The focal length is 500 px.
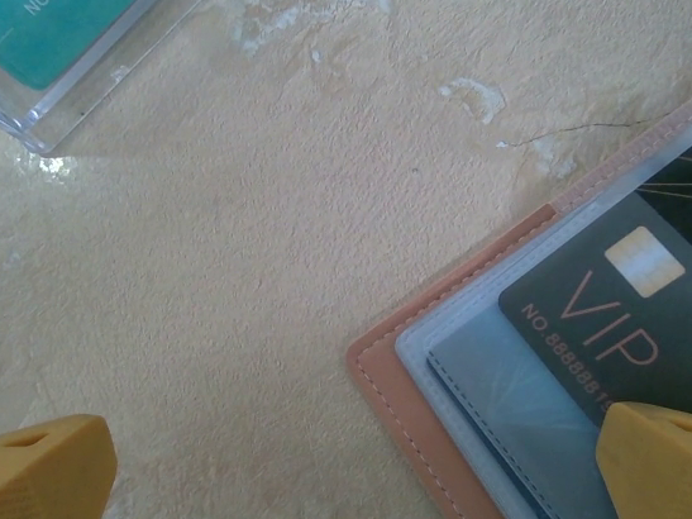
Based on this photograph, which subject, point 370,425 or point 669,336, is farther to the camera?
point 370,425

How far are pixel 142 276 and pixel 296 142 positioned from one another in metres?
0.05

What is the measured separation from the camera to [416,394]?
0.361 feet

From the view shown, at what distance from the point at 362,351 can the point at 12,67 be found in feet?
0.35

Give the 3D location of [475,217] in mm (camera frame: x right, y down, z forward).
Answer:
(30, -10, 113)

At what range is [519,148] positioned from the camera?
0.11 meters

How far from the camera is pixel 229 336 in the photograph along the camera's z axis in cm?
11.9

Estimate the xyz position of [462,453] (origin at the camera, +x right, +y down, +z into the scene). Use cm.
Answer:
(2.5, 4.1, 10.6)

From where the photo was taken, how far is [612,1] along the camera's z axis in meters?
0.11

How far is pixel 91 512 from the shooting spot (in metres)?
0.09

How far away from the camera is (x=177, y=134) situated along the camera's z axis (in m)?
0.13

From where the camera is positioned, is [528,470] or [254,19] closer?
[528,470]

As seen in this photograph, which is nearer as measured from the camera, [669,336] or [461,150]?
[669,336]

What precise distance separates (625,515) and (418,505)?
0.134 ft

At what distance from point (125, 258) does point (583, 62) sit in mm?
121

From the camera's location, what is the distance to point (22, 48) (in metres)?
0.12

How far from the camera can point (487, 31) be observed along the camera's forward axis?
116mm

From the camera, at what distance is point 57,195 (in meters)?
0.13

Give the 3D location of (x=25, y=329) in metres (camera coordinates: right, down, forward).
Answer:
(-0.083, 0.018, 0.128)

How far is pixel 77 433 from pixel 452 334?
73mm

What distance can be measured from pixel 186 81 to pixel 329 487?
4.19 inches
